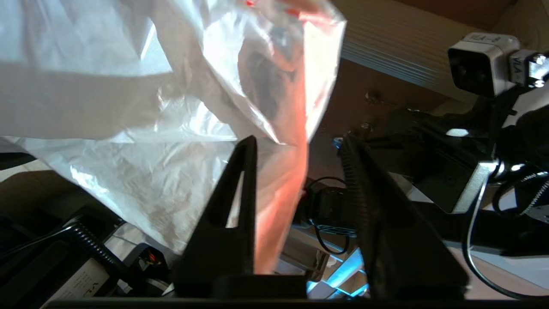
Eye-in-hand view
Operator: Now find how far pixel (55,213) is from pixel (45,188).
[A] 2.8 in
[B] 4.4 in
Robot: [B]
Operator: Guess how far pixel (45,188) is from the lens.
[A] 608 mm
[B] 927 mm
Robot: [A]
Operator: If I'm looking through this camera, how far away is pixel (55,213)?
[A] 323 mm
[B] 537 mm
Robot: [B]
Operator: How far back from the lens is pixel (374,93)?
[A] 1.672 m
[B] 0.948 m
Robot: [B]
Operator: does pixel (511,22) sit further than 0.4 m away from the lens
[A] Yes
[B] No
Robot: [A]
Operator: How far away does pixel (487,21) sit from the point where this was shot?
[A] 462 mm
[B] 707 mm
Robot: [B]
